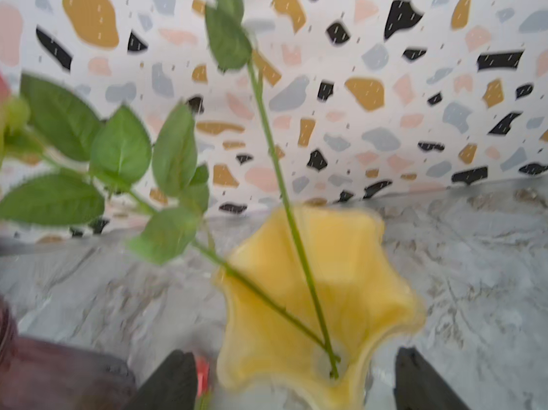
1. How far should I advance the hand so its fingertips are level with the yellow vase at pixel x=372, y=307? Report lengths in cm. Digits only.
11.7
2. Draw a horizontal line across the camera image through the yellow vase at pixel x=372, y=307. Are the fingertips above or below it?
below
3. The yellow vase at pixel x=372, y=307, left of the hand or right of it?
right
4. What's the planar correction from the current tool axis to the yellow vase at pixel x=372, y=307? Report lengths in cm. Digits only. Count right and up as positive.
5.6, -10.1
